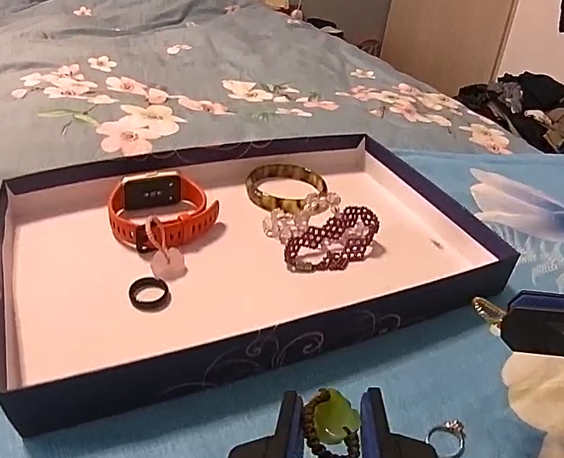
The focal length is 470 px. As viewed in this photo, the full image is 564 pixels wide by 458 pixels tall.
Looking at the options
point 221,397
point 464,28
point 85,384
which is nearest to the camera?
point 85,384

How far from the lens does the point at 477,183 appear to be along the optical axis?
429 millimetres

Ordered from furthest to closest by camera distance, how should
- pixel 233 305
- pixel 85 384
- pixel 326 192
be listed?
pixel 326 192 → pixel 233 305 → pixel 85 384

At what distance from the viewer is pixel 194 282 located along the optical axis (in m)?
0.265

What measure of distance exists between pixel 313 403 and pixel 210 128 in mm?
536

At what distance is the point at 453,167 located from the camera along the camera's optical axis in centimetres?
44.4

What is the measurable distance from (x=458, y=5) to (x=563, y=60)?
0.688 meters

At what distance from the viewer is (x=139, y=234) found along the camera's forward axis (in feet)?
0.903

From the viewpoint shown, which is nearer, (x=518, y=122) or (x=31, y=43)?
(x=31, y=43)

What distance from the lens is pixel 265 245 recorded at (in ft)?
0.995

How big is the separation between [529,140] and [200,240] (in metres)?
1.543

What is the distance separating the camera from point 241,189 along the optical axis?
36.0 cm

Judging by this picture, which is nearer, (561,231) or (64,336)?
(64,336)

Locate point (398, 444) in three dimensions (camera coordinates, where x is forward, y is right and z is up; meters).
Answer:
(0.092, 0.024, -0.046)

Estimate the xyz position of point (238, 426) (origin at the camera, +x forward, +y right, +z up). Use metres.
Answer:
(0.191, -0.020, -0.084)

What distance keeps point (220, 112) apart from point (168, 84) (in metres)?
0.206

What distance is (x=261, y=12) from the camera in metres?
1.639

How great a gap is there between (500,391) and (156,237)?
214mm

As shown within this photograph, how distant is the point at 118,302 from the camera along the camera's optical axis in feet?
0.804

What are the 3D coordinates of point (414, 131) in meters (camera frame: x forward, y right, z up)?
(0.767, 0.220, 0.169)

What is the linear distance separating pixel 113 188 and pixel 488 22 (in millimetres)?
2113

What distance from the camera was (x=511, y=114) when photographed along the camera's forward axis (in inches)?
61.39

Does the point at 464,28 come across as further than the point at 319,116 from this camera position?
Yes
